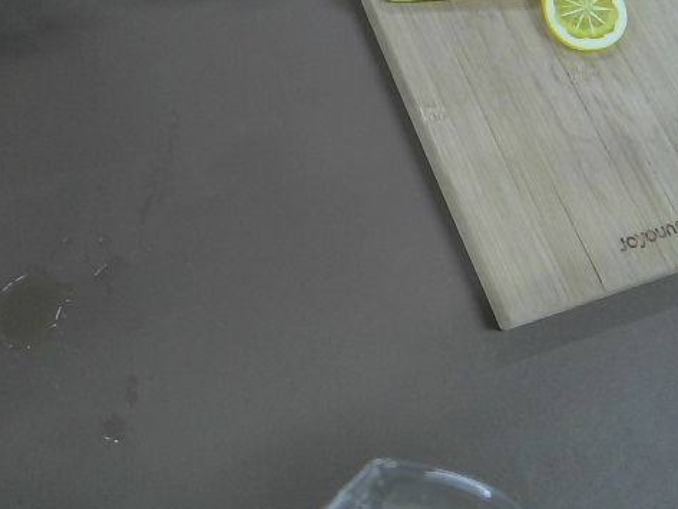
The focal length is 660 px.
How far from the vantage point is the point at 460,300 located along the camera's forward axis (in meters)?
0.40

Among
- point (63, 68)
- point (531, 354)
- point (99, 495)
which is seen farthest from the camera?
point (63, 68)

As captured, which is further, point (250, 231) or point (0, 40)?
point (0, 40)

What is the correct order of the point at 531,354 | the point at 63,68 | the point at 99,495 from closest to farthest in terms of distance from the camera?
the point at 99,495
the point at 531,354
the point at 63,68

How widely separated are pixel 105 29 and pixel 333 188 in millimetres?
195

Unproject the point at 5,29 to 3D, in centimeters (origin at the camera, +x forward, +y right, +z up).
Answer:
(44.8, -22.6, 15.2)

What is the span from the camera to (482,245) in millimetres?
396

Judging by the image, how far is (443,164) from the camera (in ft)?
1.35

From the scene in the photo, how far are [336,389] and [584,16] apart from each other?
0.982 ft

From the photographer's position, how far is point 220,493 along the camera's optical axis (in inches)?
14.19

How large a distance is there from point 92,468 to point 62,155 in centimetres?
19.0

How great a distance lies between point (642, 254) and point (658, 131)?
3.53 inches

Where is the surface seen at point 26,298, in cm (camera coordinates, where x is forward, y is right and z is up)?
(38.9, -18.0, -2.6)

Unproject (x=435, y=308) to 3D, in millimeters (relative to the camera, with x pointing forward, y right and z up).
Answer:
(399, 58, -33)

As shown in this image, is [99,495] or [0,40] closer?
[99,495]

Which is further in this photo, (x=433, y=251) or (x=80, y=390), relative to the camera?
(x=433, y=251)

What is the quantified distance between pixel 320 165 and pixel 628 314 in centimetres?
21.3

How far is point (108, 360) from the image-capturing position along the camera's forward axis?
38.0 cm

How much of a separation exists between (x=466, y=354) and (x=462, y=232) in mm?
74

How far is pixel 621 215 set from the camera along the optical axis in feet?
1.33

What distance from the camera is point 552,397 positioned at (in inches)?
15.16

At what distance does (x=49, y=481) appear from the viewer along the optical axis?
1.176 ft

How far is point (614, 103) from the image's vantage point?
43.2 centimetres
